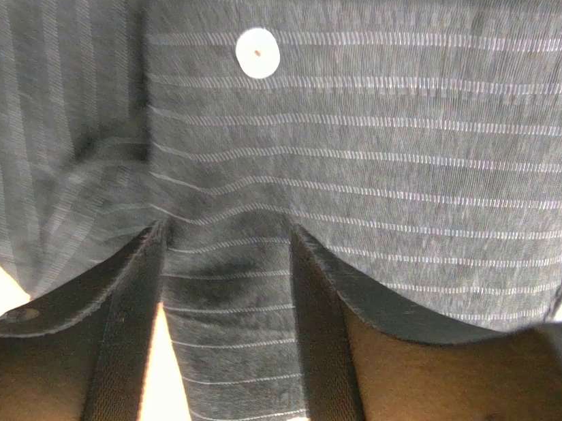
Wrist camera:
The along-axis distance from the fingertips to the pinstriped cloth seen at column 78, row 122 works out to 4.3 cm.
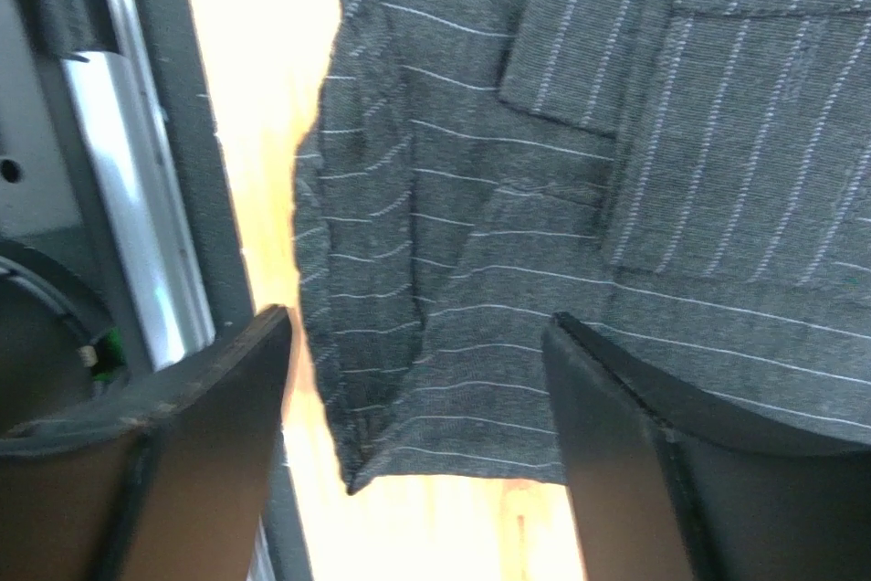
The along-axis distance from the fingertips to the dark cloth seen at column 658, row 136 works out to 2.0 cm.
